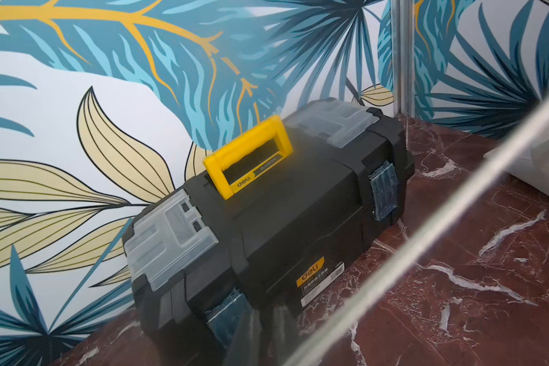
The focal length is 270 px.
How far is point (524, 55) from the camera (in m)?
0.479
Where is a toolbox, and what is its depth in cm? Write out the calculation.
Position in the image: (263, 227)
Endpoints: (141, 326), (395, 118)
Apparent span = sqrt((395 - 141)^2 + (326 - 118)^2) = 328 px
Real span ≈ 39.3 cm
Distance from the camera = focal length * real span / apparent span = 270 * 39.3 / 328 = 32.4 cm
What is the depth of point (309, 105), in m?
0.479
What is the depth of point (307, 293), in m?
0.376
